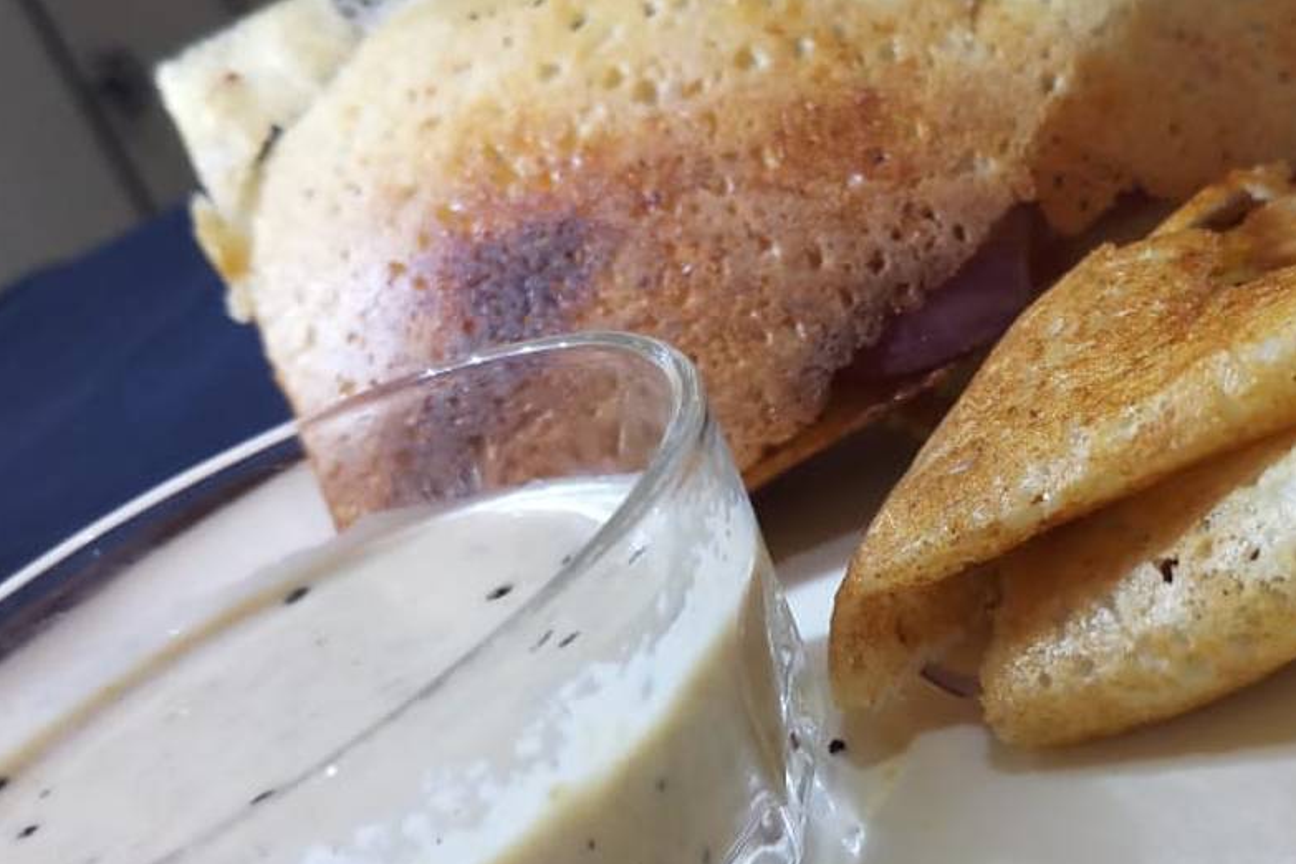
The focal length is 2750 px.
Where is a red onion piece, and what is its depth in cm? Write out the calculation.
Pixel: (959, 307)
Opposite edges: (866, 376), (1033, 234)
Size in pixels = sqrt((1033 - 866)^2 + (376 - 234)^2) = 219 px
Physical size ≈ 2.1 cm
Depth = focal length * physical size / size in pixels = 2750 * 2.1 / 219 = 26.4 cm
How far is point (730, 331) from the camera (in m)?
0.27
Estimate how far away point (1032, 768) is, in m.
0.21
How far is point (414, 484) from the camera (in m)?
0.27
